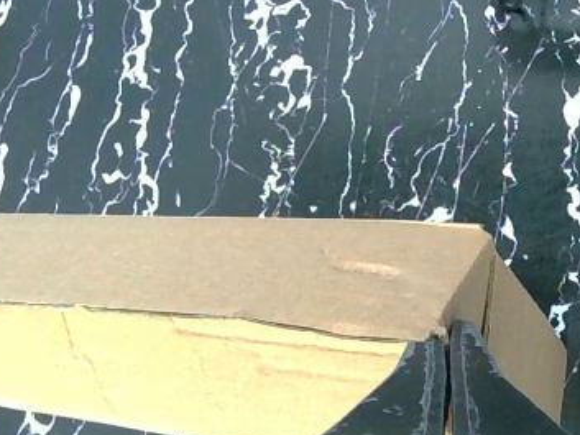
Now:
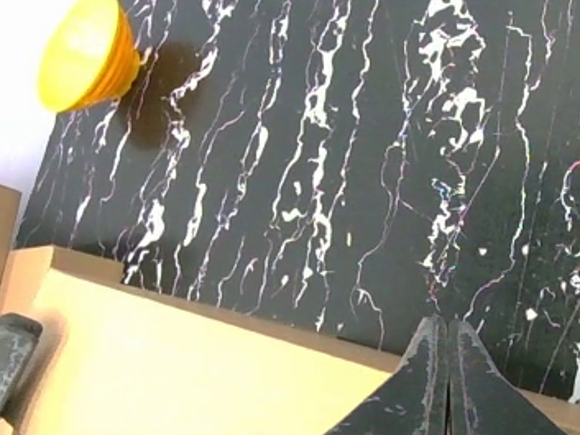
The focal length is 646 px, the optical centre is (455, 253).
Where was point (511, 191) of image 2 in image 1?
[339, 153]
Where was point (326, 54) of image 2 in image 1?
[144, 13]
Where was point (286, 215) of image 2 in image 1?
[107, 177]
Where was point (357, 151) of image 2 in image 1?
[183, 113]
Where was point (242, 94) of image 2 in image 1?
[46, 49]
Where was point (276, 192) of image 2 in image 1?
[94, 154]
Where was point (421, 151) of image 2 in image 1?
[250, 115]
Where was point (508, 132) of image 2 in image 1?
[334, 98]
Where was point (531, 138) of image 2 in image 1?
[356, 105]
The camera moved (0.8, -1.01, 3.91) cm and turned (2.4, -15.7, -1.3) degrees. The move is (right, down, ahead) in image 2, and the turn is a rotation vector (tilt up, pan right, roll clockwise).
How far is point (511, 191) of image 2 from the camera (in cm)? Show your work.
Match in image 1: (339, 153)
Lens distortion: small
With the camera's turn undone = (339, 153) rotated by (-2.4, 15.7, 1.3) degrees = (520, 181)
Shift in y = 181 - 191 = -10 px
Pixels from centre = 181 - 253 = -72 px
Depth = (focal length · move down - pixels from centre · move ahead) / shift = (646 · (-1.01) - (-72) · 3.91) / (-10) = (-652.46 - (-281.52)) / (-10) = -370.94 / (-10) = 37.1 cm
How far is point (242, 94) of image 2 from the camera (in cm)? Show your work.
Match in image 1: (46, 49)
Lens distortion: too large to triangulate
Depth by eye ≈ 52.9 cm
